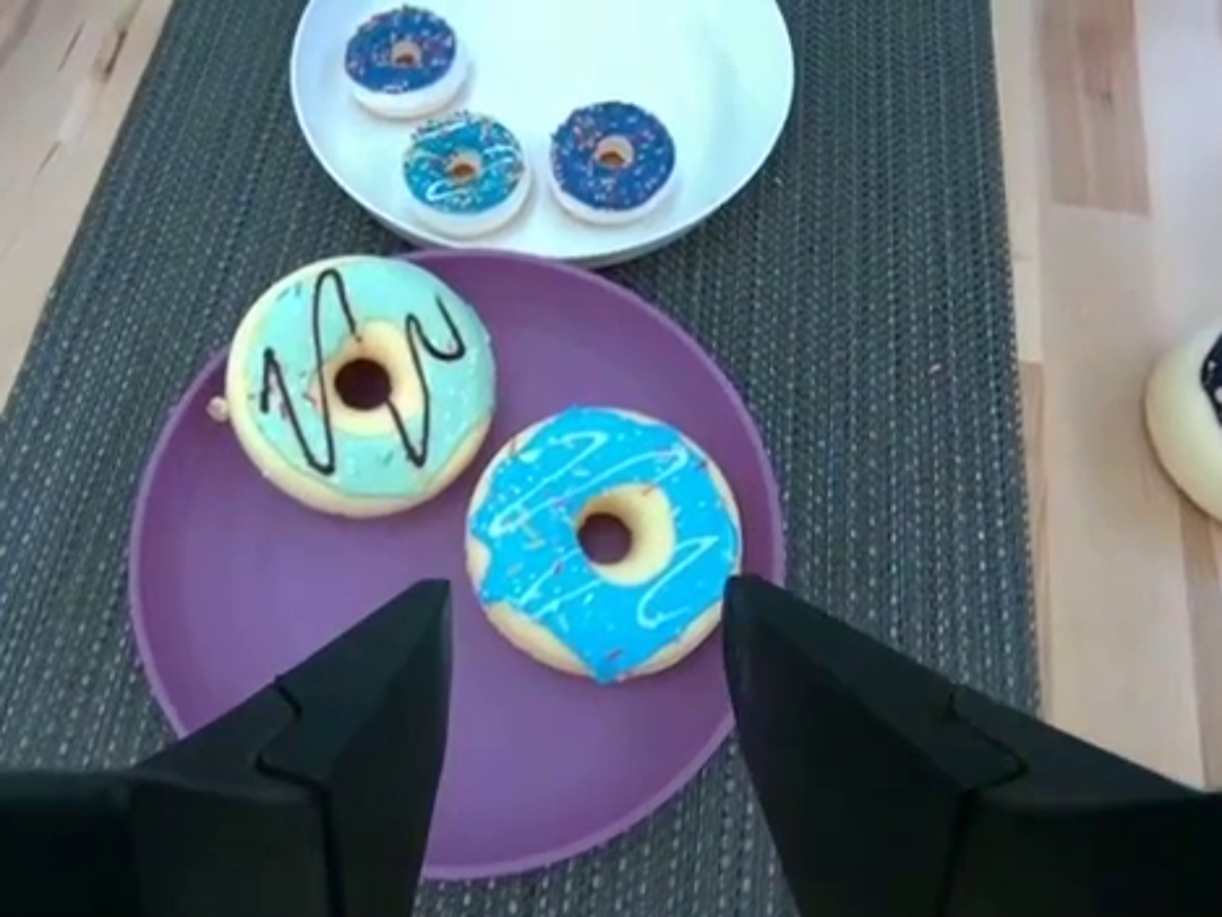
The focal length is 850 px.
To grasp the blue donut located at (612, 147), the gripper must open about 46 mm.
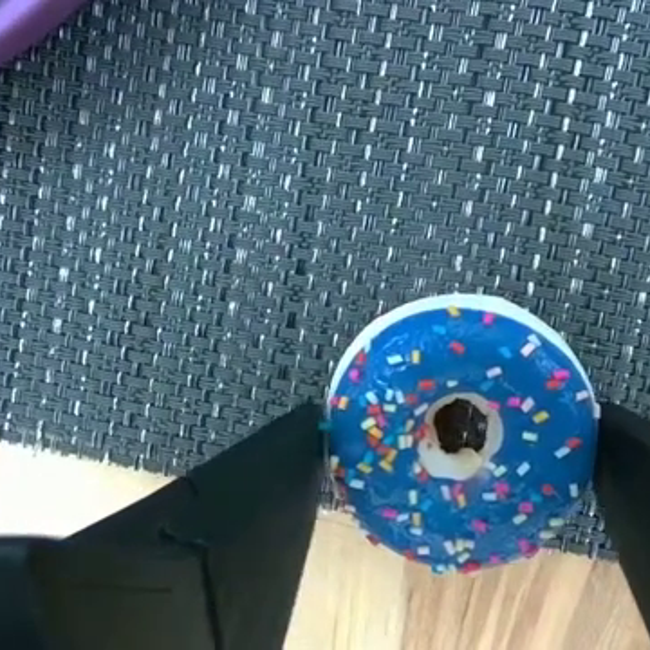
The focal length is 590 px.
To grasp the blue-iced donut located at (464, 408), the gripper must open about 45 mm.
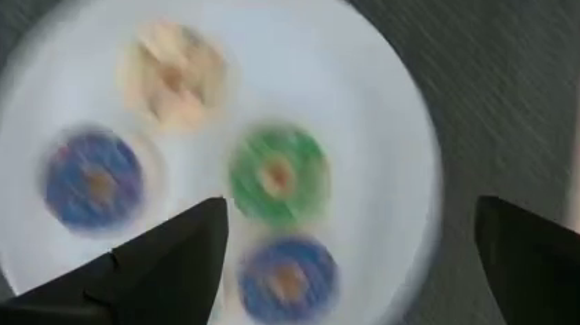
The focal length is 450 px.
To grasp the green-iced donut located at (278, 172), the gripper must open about 42 mm.
